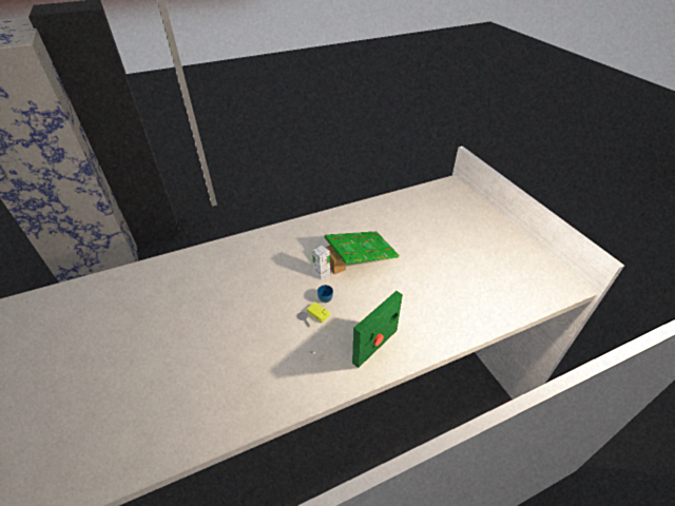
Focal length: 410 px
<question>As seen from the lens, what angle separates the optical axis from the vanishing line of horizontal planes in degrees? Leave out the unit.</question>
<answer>43</answer>
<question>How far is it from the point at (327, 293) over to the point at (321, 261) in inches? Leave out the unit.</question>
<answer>3.7</answer>
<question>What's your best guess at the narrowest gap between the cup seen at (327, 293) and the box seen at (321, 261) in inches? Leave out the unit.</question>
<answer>2.0</answer>
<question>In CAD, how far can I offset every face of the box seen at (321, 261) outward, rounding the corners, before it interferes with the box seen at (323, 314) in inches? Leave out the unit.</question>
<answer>3.9</answer>
